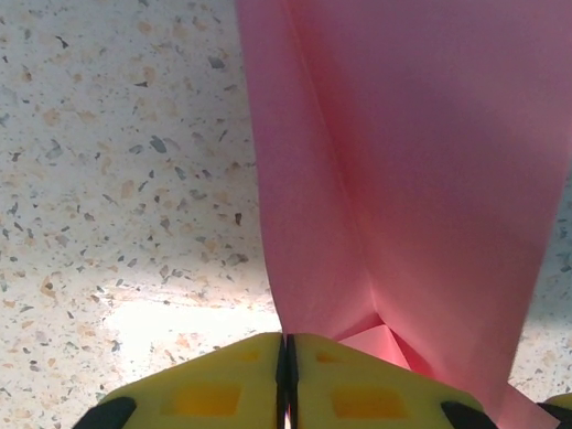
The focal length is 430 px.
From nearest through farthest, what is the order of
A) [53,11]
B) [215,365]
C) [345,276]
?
[215,365]
[53,11]
[345,276]

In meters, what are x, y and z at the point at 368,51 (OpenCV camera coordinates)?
(0.021, -0.042, 0.108)

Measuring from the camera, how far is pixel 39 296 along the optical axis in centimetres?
12.1

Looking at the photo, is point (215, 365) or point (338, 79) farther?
point (338, 79)

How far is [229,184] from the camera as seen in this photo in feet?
0.389

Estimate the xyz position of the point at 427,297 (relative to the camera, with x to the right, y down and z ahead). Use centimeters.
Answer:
(4.2, 2.5, 13.0)

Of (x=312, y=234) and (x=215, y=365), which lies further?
(x=312, y=234)

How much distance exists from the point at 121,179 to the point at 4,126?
32 mm

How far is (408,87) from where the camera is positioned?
0.111m

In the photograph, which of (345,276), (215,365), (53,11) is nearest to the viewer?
(215,365)

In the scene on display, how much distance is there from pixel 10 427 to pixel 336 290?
0.107m

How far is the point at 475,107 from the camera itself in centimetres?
11.3

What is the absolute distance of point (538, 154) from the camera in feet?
0.391

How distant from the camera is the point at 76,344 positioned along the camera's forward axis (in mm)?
126

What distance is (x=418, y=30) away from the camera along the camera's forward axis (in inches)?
4.18

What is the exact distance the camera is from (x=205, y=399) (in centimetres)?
7.1

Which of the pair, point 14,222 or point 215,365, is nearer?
point 215,365

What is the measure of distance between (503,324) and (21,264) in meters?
0.143

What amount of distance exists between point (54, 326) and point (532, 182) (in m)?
0.143

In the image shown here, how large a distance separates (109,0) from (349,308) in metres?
0.106

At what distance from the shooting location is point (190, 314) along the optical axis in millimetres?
127

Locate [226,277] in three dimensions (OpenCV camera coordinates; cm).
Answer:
(-1.7, 1.8, 12.5)

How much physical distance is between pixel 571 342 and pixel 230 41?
5.63 inches
